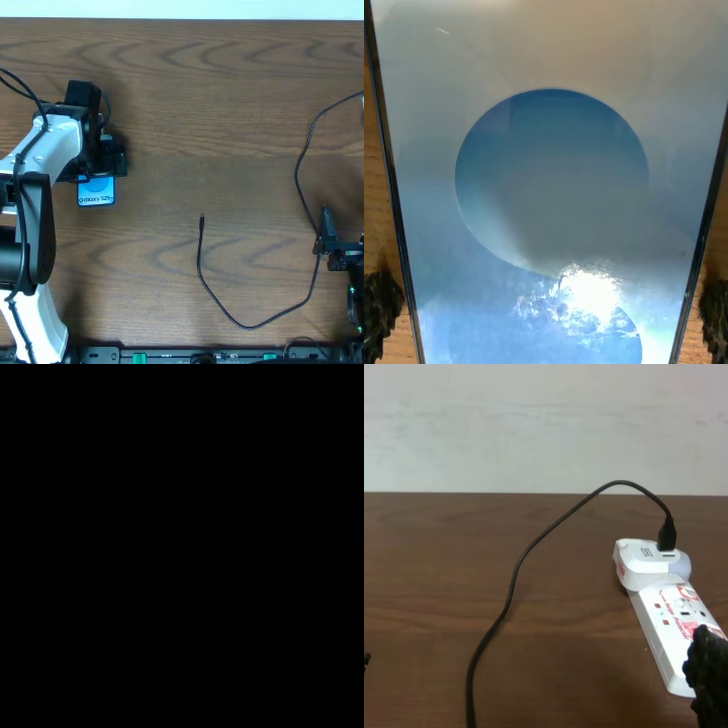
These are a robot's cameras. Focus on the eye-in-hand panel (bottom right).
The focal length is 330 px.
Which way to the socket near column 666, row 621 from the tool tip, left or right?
right
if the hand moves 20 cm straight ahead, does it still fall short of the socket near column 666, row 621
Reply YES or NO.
NO
